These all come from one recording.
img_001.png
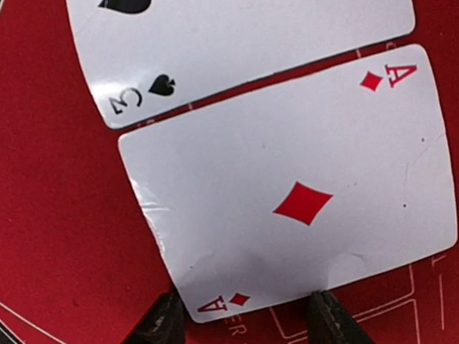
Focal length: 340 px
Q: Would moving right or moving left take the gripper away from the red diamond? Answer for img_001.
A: left
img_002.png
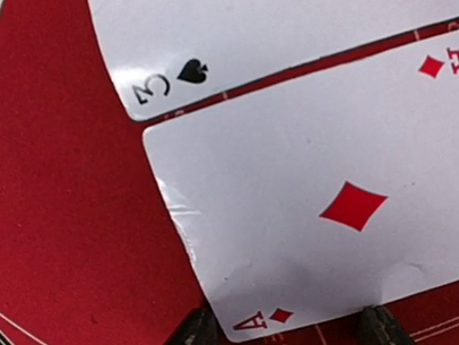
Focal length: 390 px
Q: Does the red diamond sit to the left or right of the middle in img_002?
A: right
